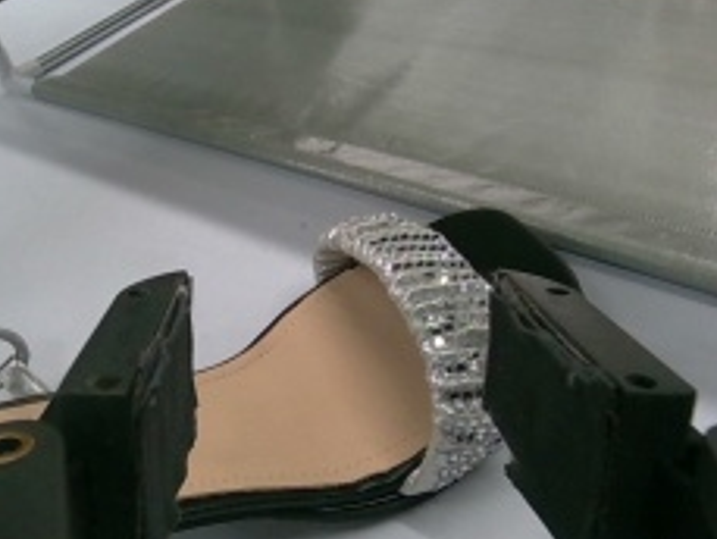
Need the camera-distance difference: the spot at pixel 239,318 minus the sandal at pixel 295,380.
Approx. 4.9 cm.
Is the spot at pixel 712,330 nearer the camera than the spot at pixel 562,506, or is it the reverse?
The spot at pixel 562,506.
Depth of the spot at pixel 571,481 from the viewer?
Approx. 8.1 cm.
Which is closest to the camera between the spot at pixel 230,499 and the spot at pixel 630,32?
The spot at pixel 230,499.
